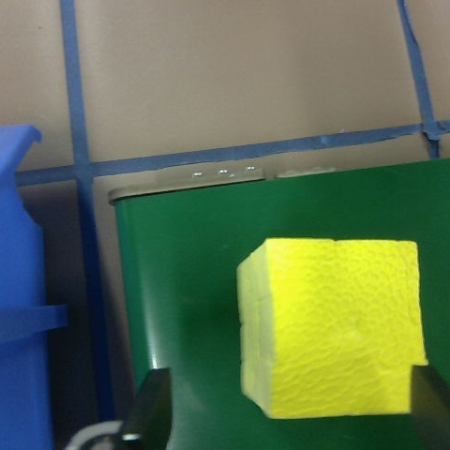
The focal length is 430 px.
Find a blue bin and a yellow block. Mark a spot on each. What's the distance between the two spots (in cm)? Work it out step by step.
Blue bin: at (1, 313), depth ≈ 19.4 cm
Yellow block: at (330, 313), depth ≈ 16.2 cm
Gap across the image ≈ 14.2 cm
Depth gap = 19.4 − 16.2 = 3.2 cm
Straight-line distance = √(gap across the image² + depth gap²) = √(14.2² + 3.2²) = 14.6 cm
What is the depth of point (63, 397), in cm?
27.0
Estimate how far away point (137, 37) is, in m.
0.308
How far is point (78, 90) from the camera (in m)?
0.300
